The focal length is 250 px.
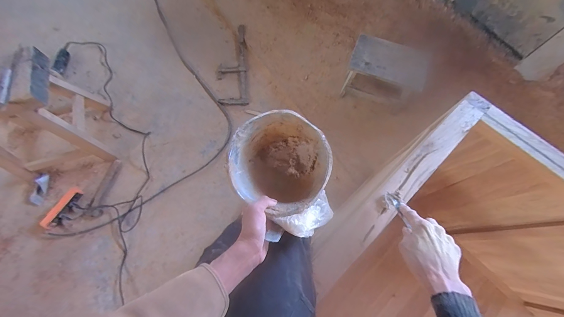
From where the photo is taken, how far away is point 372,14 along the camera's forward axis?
166.1 centimetres

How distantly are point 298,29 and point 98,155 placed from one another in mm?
1333

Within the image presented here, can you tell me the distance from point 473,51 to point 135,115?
79.74 inches

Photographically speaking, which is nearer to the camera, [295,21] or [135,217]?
[135,217]

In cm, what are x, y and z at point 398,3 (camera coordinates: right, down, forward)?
(79.0, -105.2, 169.8)

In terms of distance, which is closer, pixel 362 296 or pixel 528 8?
pixel 362 296

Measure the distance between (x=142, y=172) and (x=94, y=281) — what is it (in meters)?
0.50

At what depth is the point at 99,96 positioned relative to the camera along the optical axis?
4.402ft

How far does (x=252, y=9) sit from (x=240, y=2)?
0.355 ft

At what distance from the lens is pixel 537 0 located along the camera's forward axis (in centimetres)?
125.4

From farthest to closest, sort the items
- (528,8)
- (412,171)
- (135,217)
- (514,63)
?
(514,63) > (528,8) > (135,217) > (412,171)

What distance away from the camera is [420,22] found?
5.383 feet

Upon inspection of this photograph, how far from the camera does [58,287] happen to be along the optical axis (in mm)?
1091

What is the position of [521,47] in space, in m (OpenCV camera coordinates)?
(1.340, -0.620, 1.396)

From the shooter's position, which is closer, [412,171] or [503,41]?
[412,171]

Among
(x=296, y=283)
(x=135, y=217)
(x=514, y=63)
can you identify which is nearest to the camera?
(x=296, y=283)

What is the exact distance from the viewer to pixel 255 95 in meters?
1.46

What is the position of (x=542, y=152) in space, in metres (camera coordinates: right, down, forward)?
(0.608, -0.015, 0.583)

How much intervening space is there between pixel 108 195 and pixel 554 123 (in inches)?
92.27

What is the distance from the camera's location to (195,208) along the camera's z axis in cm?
120.2

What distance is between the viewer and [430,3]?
165.5 centimetres

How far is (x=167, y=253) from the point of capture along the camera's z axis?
1138mm

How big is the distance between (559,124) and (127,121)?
2323 millimetres
